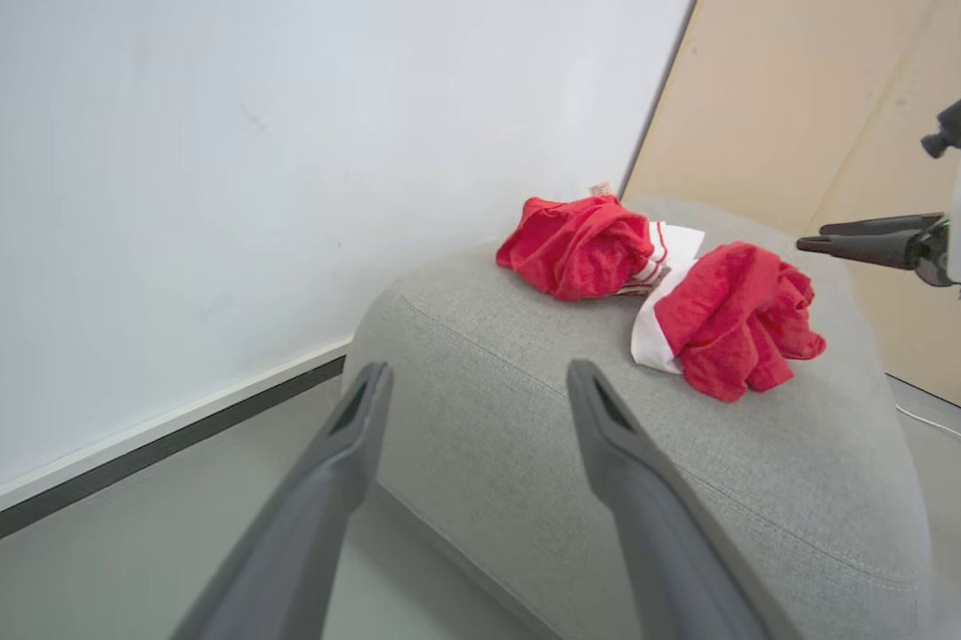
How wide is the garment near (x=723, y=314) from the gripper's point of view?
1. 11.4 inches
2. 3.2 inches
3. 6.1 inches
3. 6.1 inches
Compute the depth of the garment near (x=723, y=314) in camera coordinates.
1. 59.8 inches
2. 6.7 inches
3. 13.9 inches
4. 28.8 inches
3. 13.9 inches
